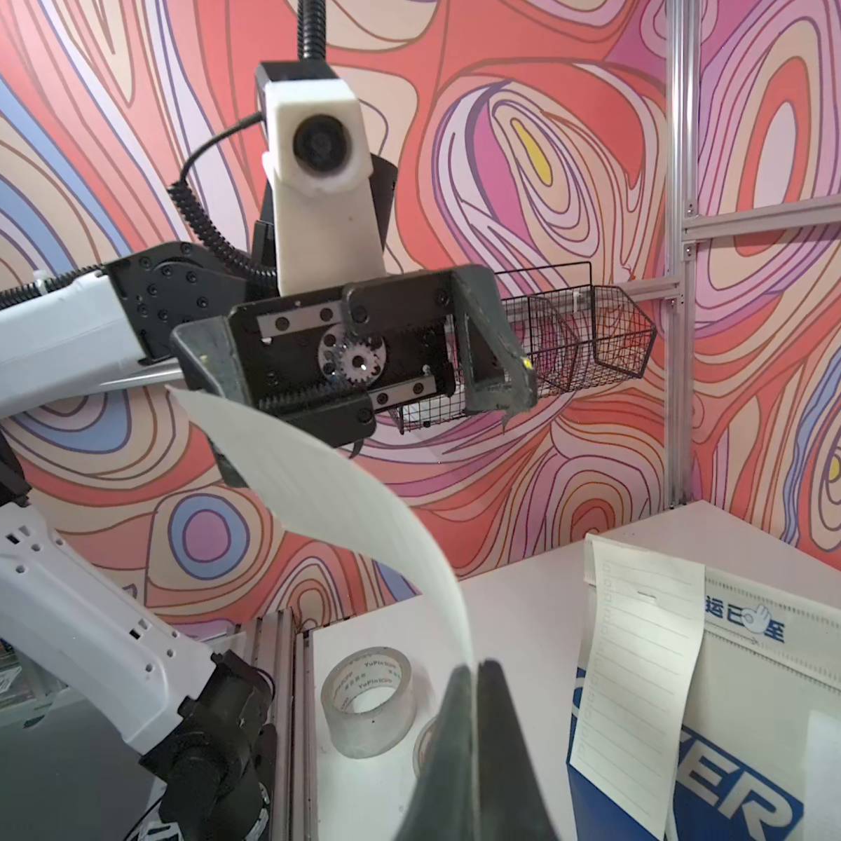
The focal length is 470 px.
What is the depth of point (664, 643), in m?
0.287
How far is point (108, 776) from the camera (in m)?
0.488
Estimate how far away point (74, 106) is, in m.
0.521
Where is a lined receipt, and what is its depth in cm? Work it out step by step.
Location: (652, 588)
Edge pixels: (584, 684), (688, 691)
Span in pixels = sqrt((688 - 584)^2 + (691 - 684)^2) = 104 px
True span: about 6.9 cm
Depth = focal length * true span / span in pixels = 470 * 6.9 / 104 = 31.2 cm
